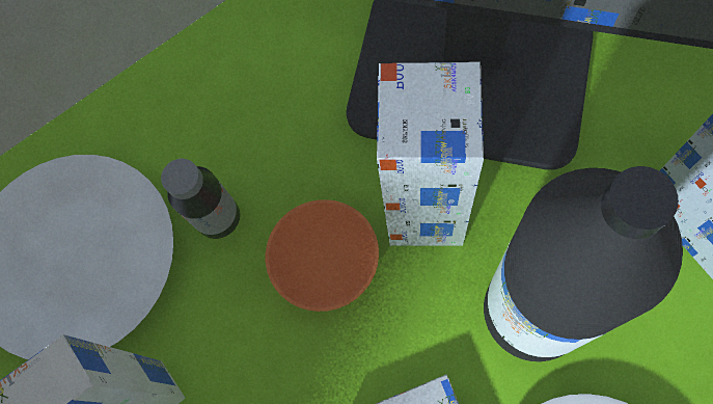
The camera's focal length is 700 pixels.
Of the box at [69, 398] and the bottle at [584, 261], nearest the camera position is the bottle.
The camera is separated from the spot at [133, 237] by 0.654m.
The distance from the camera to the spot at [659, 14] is 0.520m.
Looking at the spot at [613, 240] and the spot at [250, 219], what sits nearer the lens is the spot at [613, 240].
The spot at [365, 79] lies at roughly 0.678m from the camera.
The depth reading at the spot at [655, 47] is 0.674m.
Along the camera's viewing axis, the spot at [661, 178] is 0.314m out.
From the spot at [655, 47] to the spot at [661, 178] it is 0.416m.
